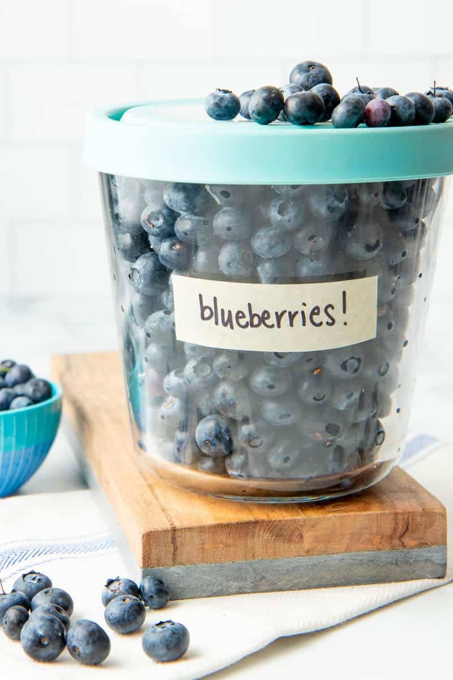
Range to the blueberry @ (186, 198)?
(1) 29.1 cm
(2) 48.8 cm
(2) 48.8 cm
please estimate depth for point (279, 361)
(1) 79.2 cm
(2) 49.6 cm
(2) 49.6 cm
Estimate the distance between the camera and the paper label.
(1) 103.0 cm
(2) 23.5 cm
(3) 49.2 cm
(3) 49.2 cm
